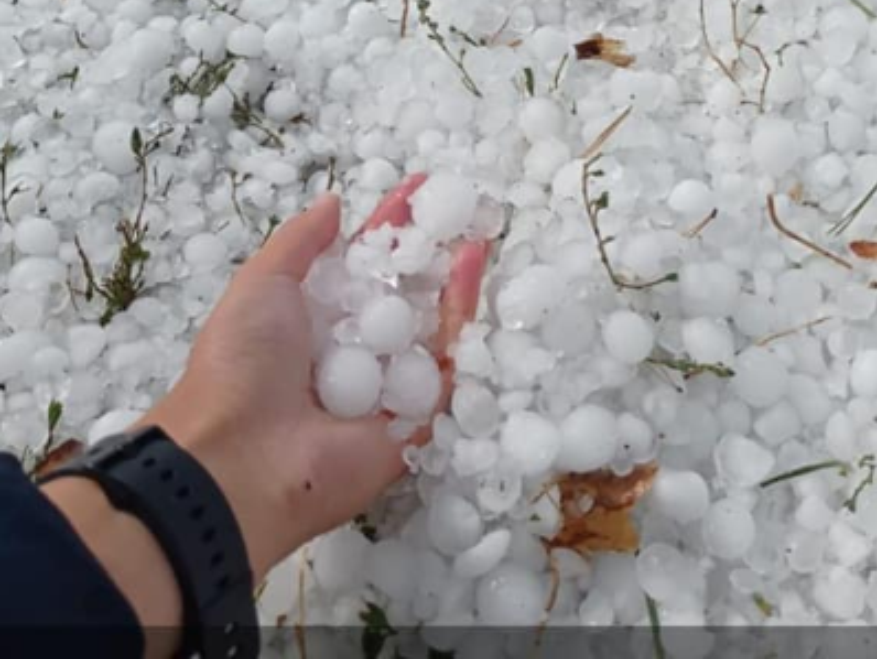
the dry brown leaf at x=600, y=510 ↔ the twig at x=602, y=241 distance ... 110 mm
the dry brown leaf at x=600, y=510 camera distance ... 692 mm
lens-to-twig at x=602, y=241 distance ... 732 mm
the spot at x=845, y=320 distance from viewpoint ... 747 mm
the spot at x=485, y=490 depth from viewpoint ... 685 mm
depth at the spot at x=31, y=437 ... 737 mm
